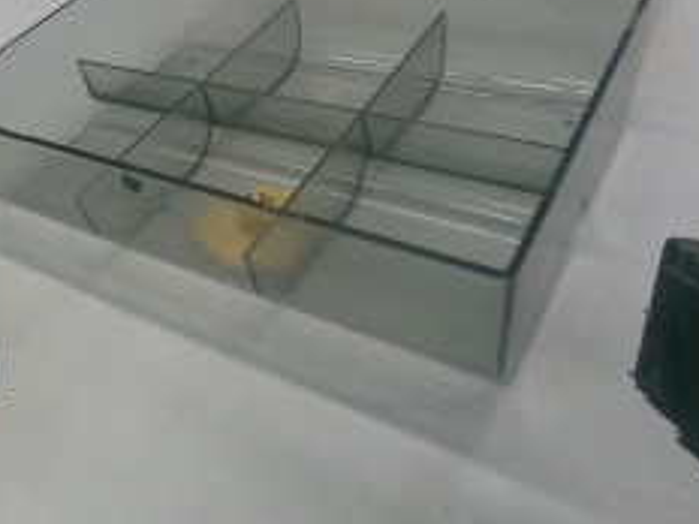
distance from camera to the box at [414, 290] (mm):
132
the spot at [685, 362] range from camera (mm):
86
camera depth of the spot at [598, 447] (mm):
144
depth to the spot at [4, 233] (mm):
208
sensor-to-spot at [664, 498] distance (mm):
136
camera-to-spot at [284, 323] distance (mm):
172
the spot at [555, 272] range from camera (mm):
174
